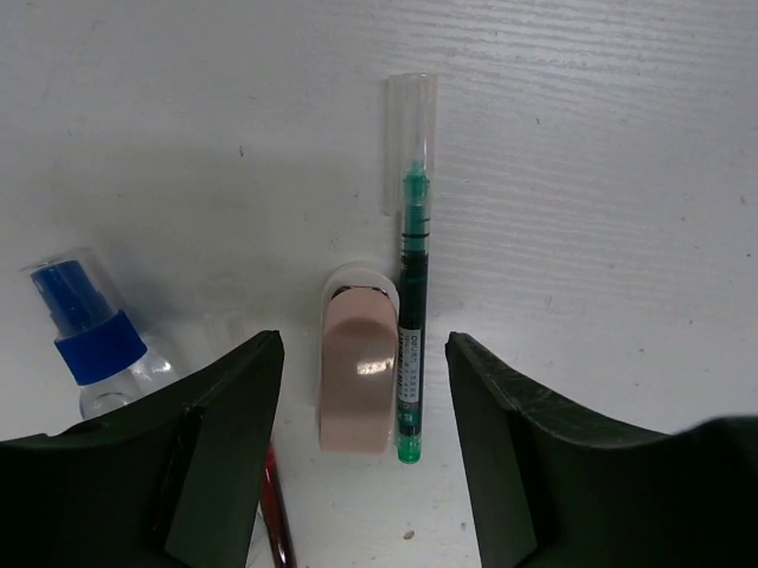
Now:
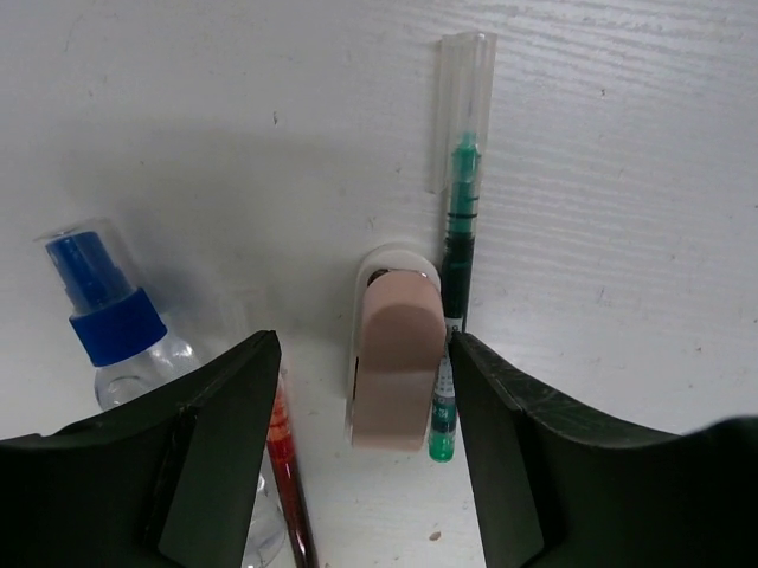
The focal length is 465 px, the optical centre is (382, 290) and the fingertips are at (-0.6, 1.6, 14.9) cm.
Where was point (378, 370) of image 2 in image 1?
[341, 380]
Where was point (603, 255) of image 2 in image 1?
[548, 266]
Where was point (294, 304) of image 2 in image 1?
[266, 319]
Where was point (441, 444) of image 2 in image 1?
[408, 447]
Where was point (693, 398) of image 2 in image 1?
[640, 395]
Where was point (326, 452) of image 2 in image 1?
[302, 458]
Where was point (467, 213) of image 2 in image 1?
[420, 233]
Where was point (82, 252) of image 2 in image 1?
[65, 280]
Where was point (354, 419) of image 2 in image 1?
[322, 426]
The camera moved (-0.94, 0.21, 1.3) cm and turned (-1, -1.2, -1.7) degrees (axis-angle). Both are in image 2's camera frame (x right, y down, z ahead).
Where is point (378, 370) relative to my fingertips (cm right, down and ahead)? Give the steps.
Match in image 1: (341, 380)
Lens distortion: small
With the camera's turn undone = (341, 380) rotated by (1, 1.2, 1.7) degrees = (348, 370)
Parallax in x = 348 - 378 = -30 px
Pixels from centre = 348 - 382 = -34 px
Depth = (focal length * move right - pixels from centre * move ahead) / parallax = (465 * (-0.94) - (-34) * 1.3) / (-30) = (-437.1 - (-44.2)) / (-30) = -392.9 / (-30) = 13.1 cm
Right of the camera = (x - centre x) * depth / focal length = (378 - 382) * 13.1 / 465 = -0.1 cm
Down from the camera = (y - centre y) * depth / focal length = (370 - 290) * 13.1 / 465 = 2.3 cm
From the fingertips = (right, down, depth) - fingertips = (-0.1, 2.3, 13.1) - (-0.6, 1.6, 14.9) = (0.5, 0.7, -1.8) cm
Between the fingers? maybe
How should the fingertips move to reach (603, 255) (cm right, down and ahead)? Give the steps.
Match in image 1: (548, 266)
Lens distortion: small
With the camera's turn undone = (548, 266) rotated by (1, 1.2, 1.7) degrees = (560, 263)
Parallax in x = 560 - 603 = -43 px
Pixels from centre = 560 - 382 = 178 px
Depth = (focal length * move right - pixels from centre * move ahead) / parallax = (465 * (-0.94) - 178 * 1.3) / (-43) = (-437.1 - 231.4) / (-43) = -668.5 / (-43) = 15.5 cm
Right of the camera = (x - centre x) * depth / focal length = (603 - 382) * 15.5 / 465 = 7.4 cm
Down from the camera = (y - centre y) * depth / focal length = (255 - 290) * 15.5 / 465 = -1.2 cm
From the fingertips = (right, down, depth) - fingertips = (7.4, -1.2, 15.5) - (-0.6, 1.6, 14.9) = (8.0, -2.8, 0.6) cm
Between the fingers? no
